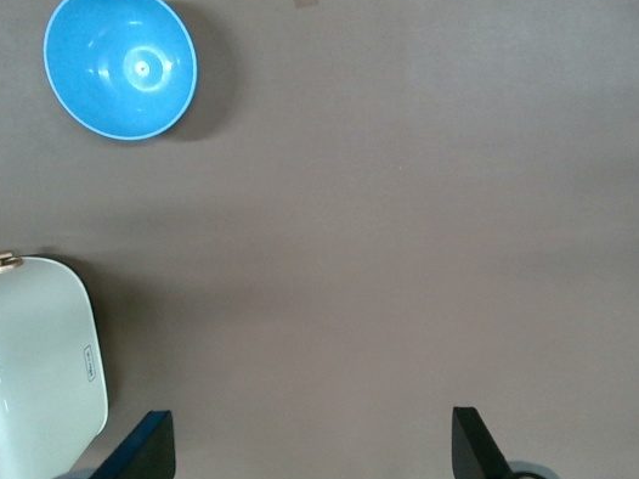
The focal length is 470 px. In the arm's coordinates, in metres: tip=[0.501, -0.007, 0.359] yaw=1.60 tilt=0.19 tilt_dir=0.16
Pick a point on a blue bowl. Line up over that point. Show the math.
Blue bowl: pixel (120, 67)
Where the gripper would land: (326, 205)
Error right in the picture ≈ -0.200 m
Error up in the picture ≈ 0.147 m
Picture right, in the arm's axes = (cos(yaw), sin(yaw)) = (cos(1.60), sin(1.60)) = (-0.029, 1.000)
Picture up, in the arm's axes = (-sin(yaw), cos(yaw)) = (-1.000, -0.029)
Move = error right · picture right + error up · picture up = -0.200 · (-0.029, 1.000) + 0.147 · (-1.000, -0.029) = (-0.141, -0.204) m
Target = tip + move = (0.501, -0.007) + (-0.141, -0.204) = (0.360, -0.211) m
Distance to move = √((-0.141)² + (-0.204)²) = 0.248 m
Lined up before moving (within 0.02 m)? 0.248 ≥ 0.02, so no
